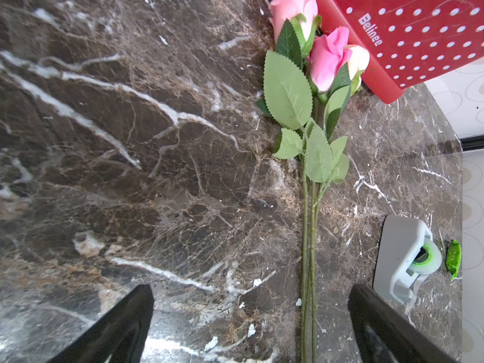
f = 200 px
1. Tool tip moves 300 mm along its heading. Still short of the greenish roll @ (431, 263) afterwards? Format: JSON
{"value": false}
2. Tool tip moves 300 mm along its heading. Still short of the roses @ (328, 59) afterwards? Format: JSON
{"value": false}
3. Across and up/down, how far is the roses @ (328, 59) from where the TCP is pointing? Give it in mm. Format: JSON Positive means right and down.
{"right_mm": 83, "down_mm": -99}
